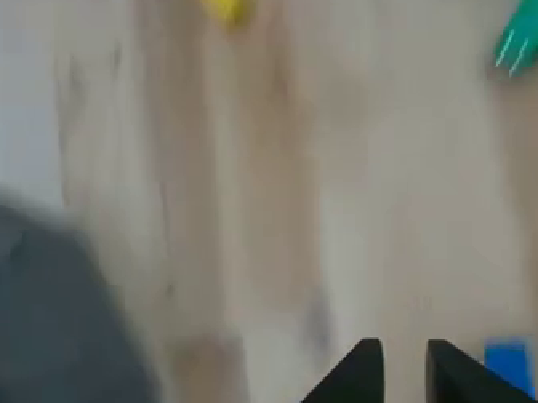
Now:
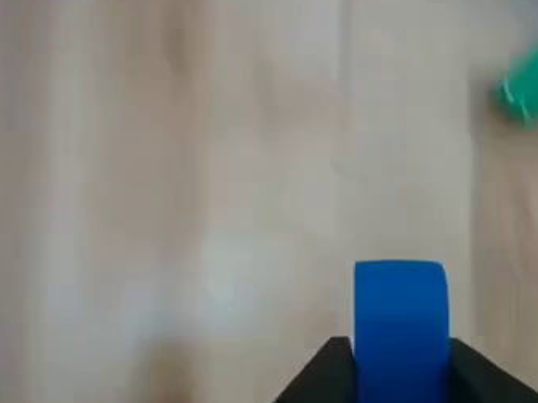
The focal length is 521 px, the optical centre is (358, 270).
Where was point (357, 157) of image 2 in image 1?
[409, 129]
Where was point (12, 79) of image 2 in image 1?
[192, 135]
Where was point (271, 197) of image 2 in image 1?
[356, 169]
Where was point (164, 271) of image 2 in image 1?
[297, 229]
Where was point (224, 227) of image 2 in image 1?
[330, 195]
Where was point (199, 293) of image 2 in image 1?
[321, 239]
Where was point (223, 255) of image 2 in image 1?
[332, 212]
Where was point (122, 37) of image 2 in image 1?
[249, 93]
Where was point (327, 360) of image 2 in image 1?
on the gripper
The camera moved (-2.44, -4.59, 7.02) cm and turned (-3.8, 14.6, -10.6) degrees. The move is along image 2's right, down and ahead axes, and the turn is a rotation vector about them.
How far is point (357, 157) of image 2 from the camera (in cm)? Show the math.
Same point in image 1: (409, 129)
Lens distortion: small
Without the rotation = (409, 129) rotated by (3.8, -14.6, 10.6) degrees = (305, 91)
Disparity in y = 91 − 157 = -66 px
Pixels from centre = 91 − 270 = -179 px
Depth = (focal length × move down − pixels from centre × move ahead) / disparity = (521 × (-4.59) − (-179) × 7.02) / (-66) = (-2391.39 − (-1256.58)) / (-66) = -1134.81 / (-66) = 17.2 cm
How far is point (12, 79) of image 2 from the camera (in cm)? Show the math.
Same point in image 1: (192, 135)
Lens distortion: too large to triangulate
Depth ≈ 15.7 cm
